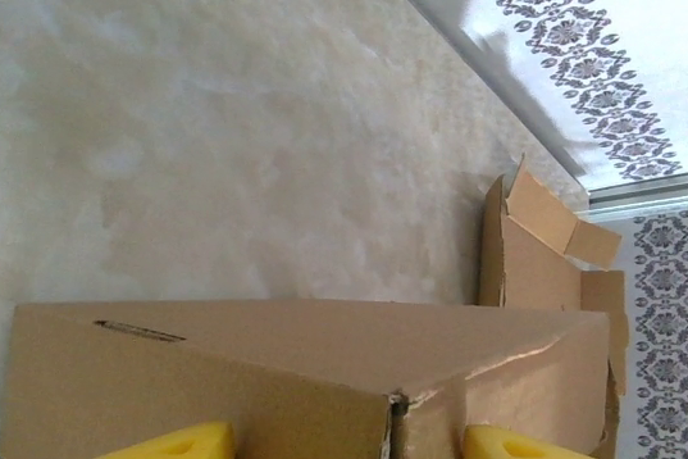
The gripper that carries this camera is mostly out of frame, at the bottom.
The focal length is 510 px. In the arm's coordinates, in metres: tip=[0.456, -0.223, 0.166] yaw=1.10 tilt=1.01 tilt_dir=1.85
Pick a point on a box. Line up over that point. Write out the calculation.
Box: pixel (327, 364)
Going straight down, the gripper lands at: (348, 449)
Gap right in the image ~ -0.003 m
Gap up in the image ~ 0.015 m
Image right, in the arm's axes = (cos(yaw), sin(yaw)) = (cos(1.10), sin(1.10)) = (0.454, 0.891)
Image up, in the arm's axes = (-sin(yaw), cos(yaw)) = (-0.891, 0.454)
Move = gap right * image right + gap up * image up = -0.003 * (0.454, 0.891) + 0.015 * (-0.891, 0.454) = (-0.015, 0.004) m
New position = tip + move = (0.456, -0.223) + (-0.015, 0.004) = (0.441, -0.219) m
Length of the move = sqrt((-0.015)**2 + 0.004**2) = 0.016 m
Lined up to begin with (within 0.02 m)? 0.016 < 0.02, so yes
